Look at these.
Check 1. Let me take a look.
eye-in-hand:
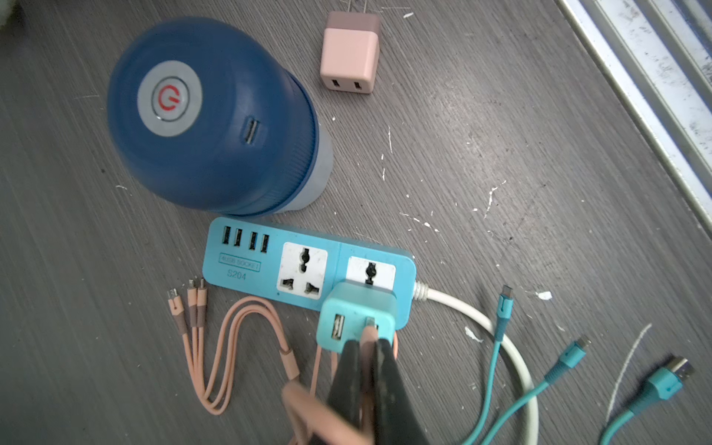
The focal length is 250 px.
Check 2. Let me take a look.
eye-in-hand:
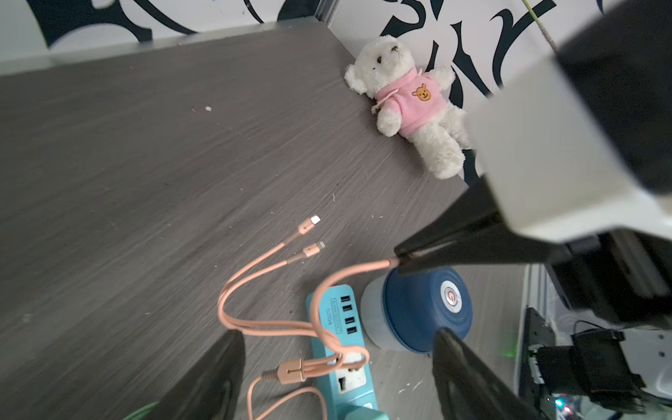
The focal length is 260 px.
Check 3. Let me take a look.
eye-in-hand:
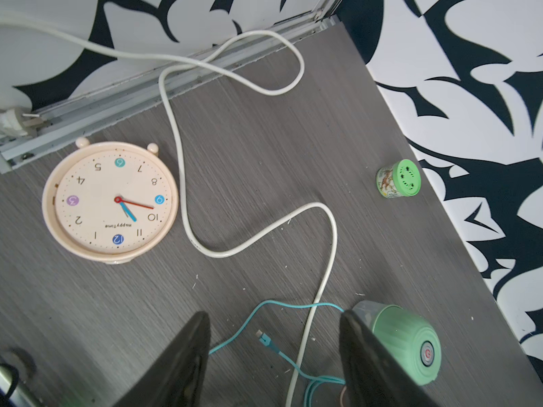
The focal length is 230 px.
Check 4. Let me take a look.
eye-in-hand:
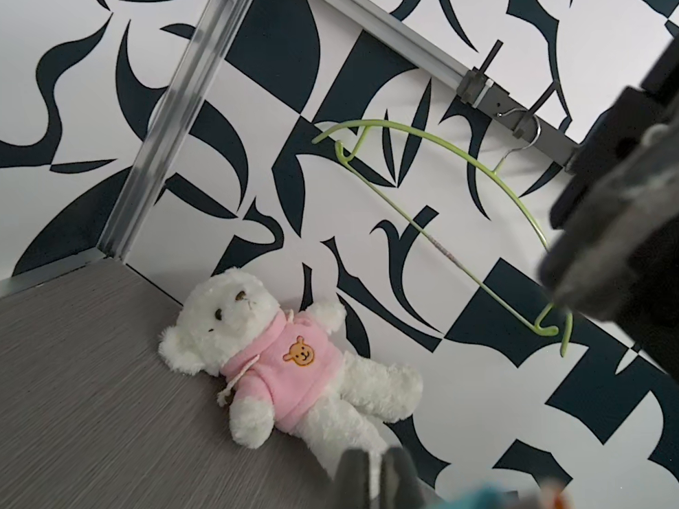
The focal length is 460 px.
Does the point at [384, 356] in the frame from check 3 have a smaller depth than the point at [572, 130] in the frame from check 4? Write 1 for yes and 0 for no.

1

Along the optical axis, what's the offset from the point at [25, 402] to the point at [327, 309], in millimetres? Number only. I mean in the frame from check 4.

220

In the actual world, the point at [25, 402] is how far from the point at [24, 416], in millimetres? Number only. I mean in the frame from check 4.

15

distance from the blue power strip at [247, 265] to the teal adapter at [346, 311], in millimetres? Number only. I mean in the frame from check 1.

95

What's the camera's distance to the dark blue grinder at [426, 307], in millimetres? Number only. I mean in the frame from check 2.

255

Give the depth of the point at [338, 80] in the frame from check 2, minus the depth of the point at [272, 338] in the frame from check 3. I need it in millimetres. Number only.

206

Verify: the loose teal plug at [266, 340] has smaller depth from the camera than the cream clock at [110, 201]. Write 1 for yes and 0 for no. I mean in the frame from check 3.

0

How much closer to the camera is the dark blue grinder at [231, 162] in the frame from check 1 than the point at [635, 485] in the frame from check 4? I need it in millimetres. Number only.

564

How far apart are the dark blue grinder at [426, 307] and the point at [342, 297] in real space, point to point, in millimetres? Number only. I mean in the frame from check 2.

93

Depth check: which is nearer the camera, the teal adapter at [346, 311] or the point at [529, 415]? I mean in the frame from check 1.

teal adapter at [346, 311]

